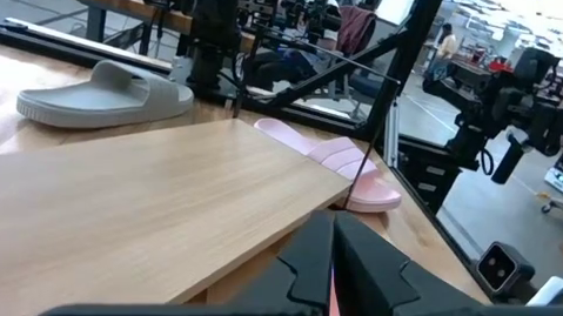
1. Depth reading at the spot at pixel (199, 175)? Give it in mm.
376 millimetres.
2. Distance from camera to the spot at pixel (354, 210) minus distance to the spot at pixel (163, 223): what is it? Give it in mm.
210 millimetres.
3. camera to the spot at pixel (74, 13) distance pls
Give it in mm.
4512 millimetres.
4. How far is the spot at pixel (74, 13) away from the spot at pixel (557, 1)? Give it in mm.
5117 millimetres.
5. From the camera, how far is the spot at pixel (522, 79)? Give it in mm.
762 millimetres.
